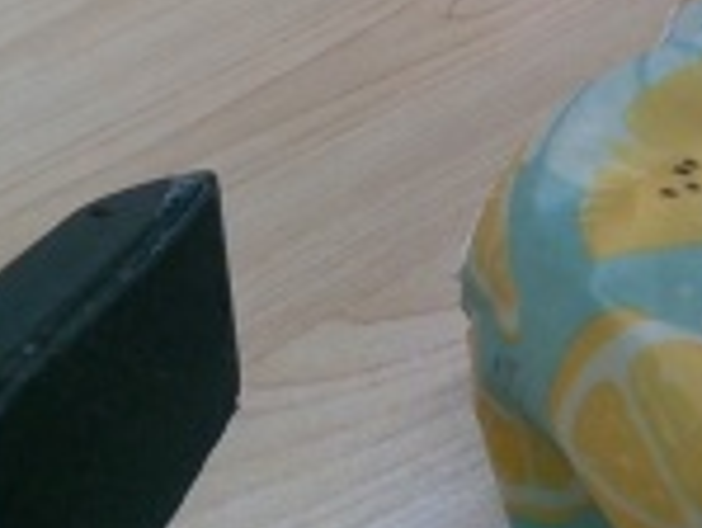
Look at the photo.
Give an estimate of the distance between the spot at (492,497) and the spot at (162,299). (Unit: inches) Roughly is fine. -> 5 inches
Give the depth of the spot at (365,374) relative to the camera. (Unit: inches) Roughly is fine. -> 8 inches
Work out which of the spot at (143,360) and the spot at (383,502) is closer to the camera. -> The spot at (143,360)
